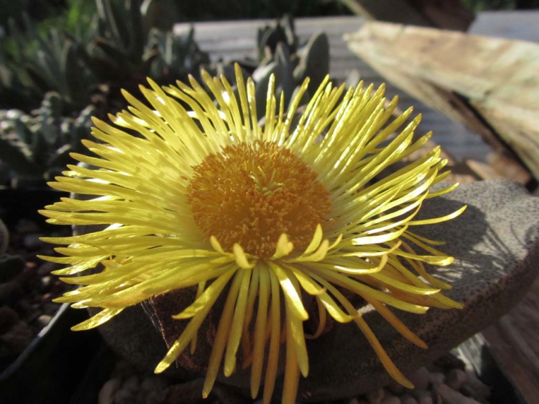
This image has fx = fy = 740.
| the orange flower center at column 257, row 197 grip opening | 19 millimetres |
